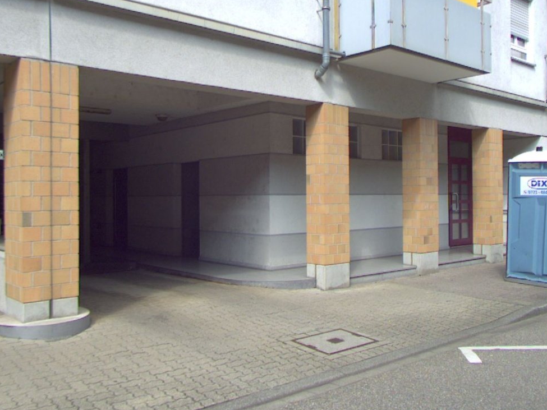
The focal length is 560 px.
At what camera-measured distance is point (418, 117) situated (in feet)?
33.9

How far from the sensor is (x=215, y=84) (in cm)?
723

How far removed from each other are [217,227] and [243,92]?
365 cm

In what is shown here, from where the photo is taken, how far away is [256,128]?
32.4 feet

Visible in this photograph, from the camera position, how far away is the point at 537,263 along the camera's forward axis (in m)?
9.46

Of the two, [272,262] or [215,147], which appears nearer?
[272,262]

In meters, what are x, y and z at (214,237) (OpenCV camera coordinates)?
(-1.16, 0.61, 10.85)

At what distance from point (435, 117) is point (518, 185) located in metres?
1.91

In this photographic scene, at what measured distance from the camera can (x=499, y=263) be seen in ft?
38.8

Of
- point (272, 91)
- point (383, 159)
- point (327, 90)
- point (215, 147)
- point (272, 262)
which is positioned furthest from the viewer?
point (383, 159)

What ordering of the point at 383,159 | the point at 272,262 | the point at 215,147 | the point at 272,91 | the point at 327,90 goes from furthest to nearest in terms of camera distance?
the point at 383,159 > the point at 215,147 > the point at 272,262 > the point at 327,90 > the point at 272,91

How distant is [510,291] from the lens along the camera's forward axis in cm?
875

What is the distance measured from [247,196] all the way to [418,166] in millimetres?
3190

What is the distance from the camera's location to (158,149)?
1235 cm

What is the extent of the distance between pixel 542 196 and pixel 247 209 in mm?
4974

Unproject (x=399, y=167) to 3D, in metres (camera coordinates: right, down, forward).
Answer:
(2.69, -0.77, 12.06)

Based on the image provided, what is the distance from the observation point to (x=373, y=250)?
450 inches

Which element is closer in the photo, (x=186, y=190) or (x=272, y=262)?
(x=272, y=262)

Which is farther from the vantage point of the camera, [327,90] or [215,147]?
[215,147]

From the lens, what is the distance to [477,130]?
12.2 m

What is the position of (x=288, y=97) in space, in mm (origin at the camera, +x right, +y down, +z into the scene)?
(213, -1538, 8257)

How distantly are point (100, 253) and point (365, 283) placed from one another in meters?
6.25

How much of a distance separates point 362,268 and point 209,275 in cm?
271
